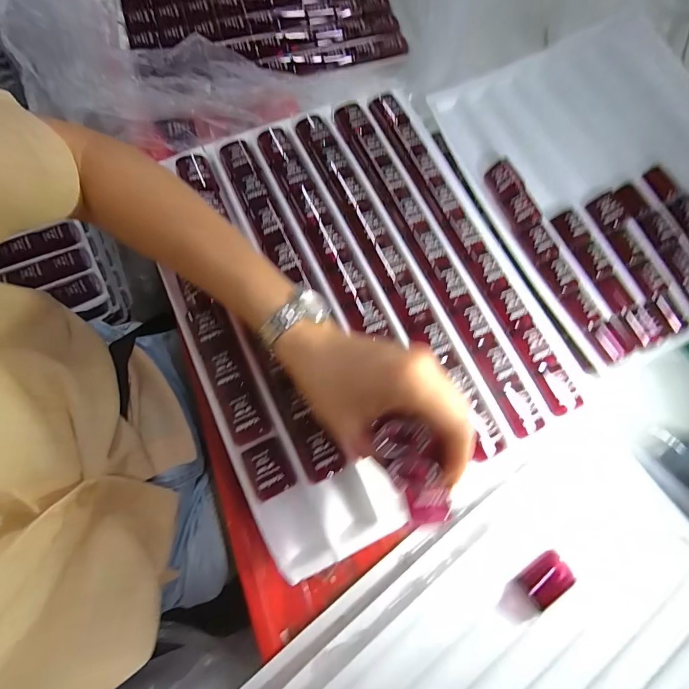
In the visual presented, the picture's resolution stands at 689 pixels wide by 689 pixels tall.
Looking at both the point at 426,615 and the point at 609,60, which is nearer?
the point at 426,615

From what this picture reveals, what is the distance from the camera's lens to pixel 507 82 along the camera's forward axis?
471 millimetres

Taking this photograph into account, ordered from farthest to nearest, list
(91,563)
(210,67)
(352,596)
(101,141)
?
(210,67)
(352,596)
(91,563)
(101,141)

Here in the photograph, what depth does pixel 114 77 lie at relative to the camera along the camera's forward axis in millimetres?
407

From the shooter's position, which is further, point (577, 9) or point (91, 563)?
point (577, 9)

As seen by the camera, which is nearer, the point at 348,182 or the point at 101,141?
the point at 101,141

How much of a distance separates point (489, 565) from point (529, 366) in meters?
0.168

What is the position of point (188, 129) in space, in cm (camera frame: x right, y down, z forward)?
(-19.4, -26.8, 45.5)

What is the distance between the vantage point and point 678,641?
11.27 inches

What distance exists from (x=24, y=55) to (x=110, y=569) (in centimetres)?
62.6

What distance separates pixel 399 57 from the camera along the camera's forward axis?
1.677 ft

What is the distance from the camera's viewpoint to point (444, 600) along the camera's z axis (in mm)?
295

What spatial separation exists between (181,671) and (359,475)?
38.8cm

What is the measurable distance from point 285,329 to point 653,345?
1.298 feet

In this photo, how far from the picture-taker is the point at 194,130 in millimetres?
456

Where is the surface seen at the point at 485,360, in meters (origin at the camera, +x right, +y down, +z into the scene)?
(0.120, 0.014, 0.310)

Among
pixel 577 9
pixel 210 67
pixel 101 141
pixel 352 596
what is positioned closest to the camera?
pixel 101 141

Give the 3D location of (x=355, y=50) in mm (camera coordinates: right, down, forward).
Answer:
(15, -412, 512)

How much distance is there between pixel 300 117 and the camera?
383 mm

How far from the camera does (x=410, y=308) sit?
317 millimetres

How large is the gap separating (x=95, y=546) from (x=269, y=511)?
0.138m

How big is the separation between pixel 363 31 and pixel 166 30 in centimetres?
27.3

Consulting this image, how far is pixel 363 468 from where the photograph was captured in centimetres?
28.8
